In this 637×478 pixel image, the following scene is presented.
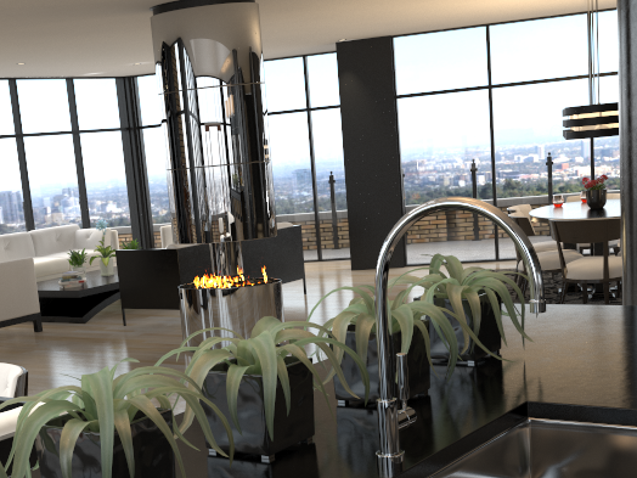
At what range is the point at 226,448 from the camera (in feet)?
5.99

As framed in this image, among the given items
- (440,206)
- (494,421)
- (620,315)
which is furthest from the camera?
(620,315)

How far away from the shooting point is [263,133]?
27.8 feet

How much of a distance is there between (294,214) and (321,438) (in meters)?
13.0

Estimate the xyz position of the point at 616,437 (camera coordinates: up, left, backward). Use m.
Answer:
(-0.36, -0.54, -1.97)

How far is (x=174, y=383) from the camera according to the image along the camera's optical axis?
63.0 inches

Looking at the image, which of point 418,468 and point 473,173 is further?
point 473,173

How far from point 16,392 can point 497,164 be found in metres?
9.16

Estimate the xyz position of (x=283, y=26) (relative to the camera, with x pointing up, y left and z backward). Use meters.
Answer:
(2.07, 0.36, -10.91)

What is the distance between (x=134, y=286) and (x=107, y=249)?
1.74 meters

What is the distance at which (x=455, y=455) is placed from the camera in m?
1.81

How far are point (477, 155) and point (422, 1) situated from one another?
11.0 ft

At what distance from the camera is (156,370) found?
1553 millimetres

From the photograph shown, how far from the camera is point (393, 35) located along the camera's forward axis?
1316 centimetres

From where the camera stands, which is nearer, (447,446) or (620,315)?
(447,446)

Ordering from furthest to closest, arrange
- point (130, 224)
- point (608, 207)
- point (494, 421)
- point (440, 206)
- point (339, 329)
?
point (130, 224), point (608, 207), point (339, 329), point (494, 421), point (440, 206)

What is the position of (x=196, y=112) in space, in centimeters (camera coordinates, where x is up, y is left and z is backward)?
(97, 95, -839)

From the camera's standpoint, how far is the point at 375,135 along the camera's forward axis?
1326cm

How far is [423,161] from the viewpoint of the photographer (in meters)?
13.3

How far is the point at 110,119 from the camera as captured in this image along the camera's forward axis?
14.9m

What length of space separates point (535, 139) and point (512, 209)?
2.75 metres

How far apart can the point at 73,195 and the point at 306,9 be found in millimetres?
5688
